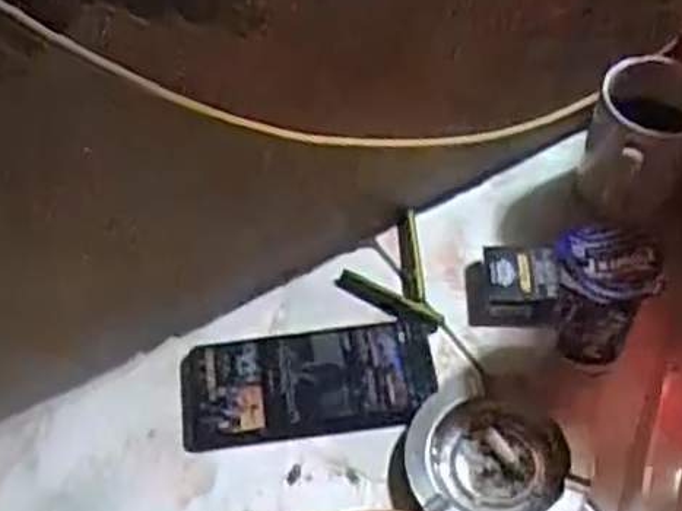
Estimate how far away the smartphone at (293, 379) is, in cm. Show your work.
Opposite edges: (180, 402), (434, 368)
Physical size parallel to the image plane ≈ 17.4 cm
Apparent size = sqrt((434 - 180)^2 + (402 - 368)^2) = 256 px
Focal length ≈ 880 px
Depth = focal length * physical size / apparent size = 880 * 17.4 / 256 = 59.8 cm
